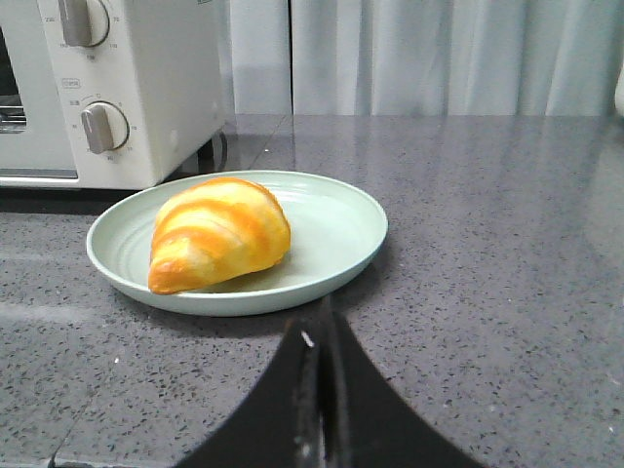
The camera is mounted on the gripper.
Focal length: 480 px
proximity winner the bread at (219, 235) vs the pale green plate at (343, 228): The bread.
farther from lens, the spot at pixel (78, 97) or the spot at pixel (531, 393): The spot at pixel (78, 97).
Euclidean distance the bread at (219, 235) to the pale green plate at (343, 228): 127 millimeters.
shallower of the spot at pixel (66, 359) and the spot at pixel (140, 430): The spot at pixel (140, 430).
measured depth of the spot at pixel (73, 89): 355 millimeters.
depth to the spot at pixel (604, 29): 656 millimeters.
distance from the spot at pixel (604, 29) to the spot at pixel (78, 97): 666 millimeters.
